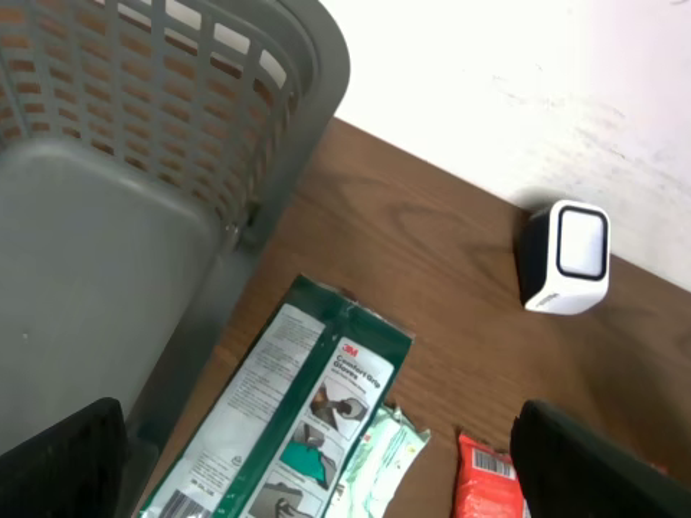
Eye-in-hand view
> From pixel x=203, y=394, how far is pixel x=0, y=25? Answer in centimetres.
They're about 34.3 centimetres apart.
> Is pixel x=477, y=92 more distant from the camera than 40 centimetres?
Yes
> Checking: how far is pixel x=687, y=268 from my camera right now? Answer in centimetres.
The depth is 67.6 centimetres.
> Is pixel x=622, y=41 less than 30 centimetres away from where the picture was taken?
No
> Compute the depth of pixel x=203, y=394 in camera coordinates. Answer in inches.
I'd say 16.9 inches.
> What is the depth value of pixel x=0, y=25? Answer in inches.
13.2 inches, roughly.
